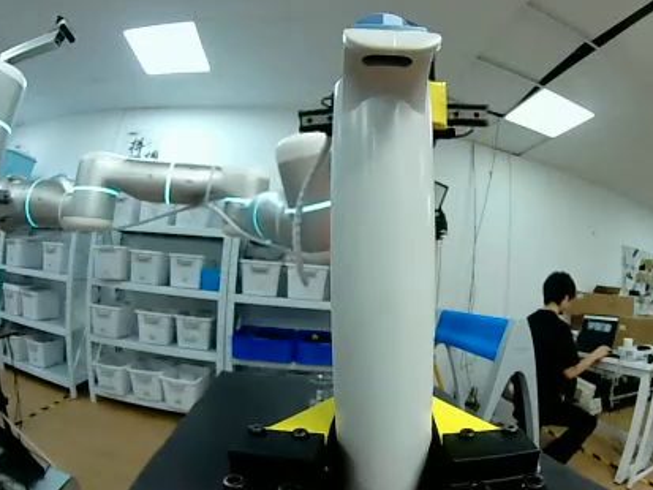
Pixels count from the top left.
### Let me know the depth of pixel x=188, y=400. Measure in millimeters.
1982 mm

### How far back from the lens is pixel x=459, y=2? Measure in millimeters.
1389 mm

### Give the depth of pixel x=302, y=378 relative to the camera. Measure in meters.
1.014 m

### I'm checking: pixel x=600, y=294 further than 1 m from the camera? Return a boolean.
true

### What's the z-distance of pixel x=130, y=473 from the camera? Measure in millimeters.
1224 mm

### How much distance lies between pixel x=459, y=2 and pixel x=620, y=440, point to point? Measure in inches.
126.6 in

